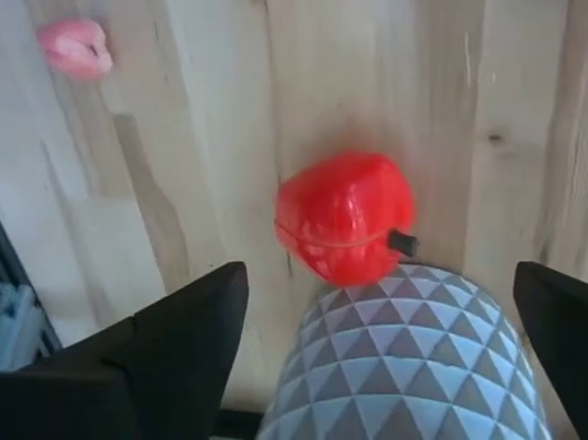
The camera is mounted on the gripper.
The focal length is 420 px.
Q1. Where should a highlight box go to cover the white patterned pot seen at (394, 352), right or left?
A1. right

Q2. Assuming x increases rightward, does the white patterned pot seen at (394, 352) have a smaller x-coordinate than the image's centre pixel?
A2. no

